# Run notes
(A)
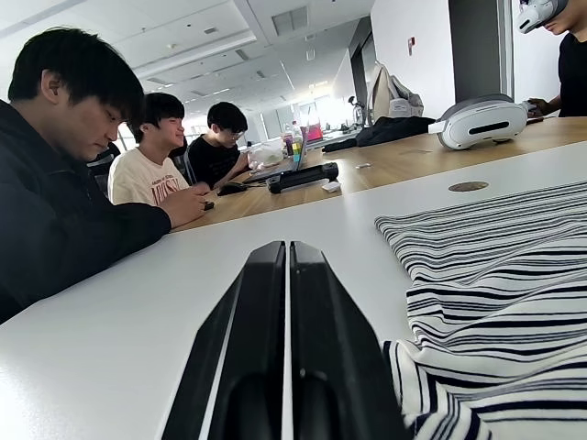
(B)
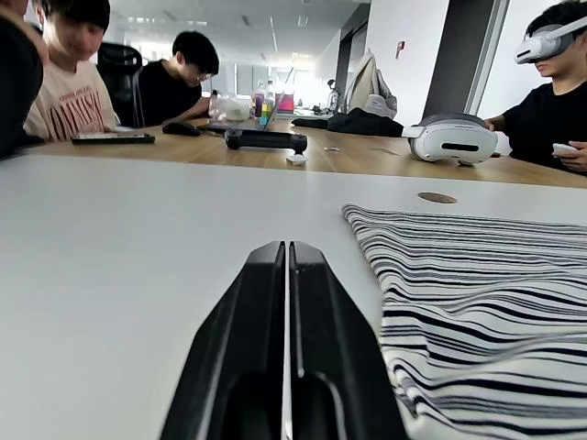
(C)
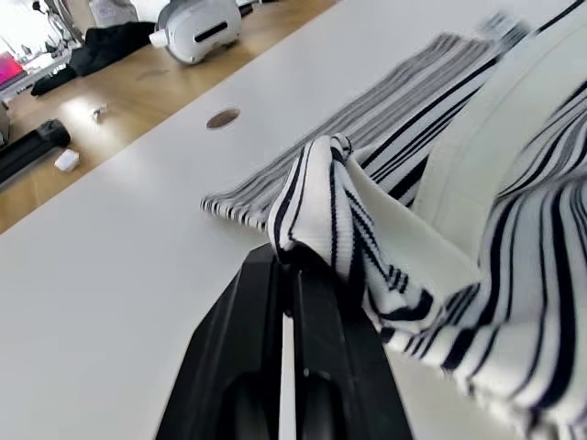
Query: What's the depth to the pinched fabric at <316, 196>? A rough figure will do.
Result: 0.08 m.
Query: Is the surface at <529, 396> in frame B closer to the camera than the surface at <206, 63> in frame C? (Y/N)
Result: Y.
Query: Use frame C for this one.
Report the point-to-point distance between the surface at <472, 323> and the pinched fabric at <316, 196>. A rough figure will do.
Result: 0.10 m.
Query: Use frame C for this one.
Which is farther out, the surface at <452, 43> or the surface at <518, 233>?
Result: The surface at <452, 43>.
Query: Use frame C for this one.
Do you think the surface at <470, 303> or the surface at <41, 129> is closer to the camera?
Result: The surface at <470, 303>.
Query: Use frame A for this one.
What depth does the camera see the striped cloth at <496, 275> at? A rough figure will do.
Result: 0.20 m.
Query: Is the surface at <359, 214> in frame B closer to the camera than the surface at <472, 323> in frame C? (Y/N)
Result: N.
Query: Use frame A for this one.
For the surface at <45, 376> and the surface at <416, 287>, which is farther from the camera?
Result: The surface at <45, 376>.
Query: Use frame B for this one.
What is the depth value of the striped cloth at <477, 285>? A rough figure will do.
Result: 0.20 m.
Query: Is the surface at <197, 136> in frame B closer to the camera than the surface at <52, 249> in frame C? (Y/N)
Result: N.
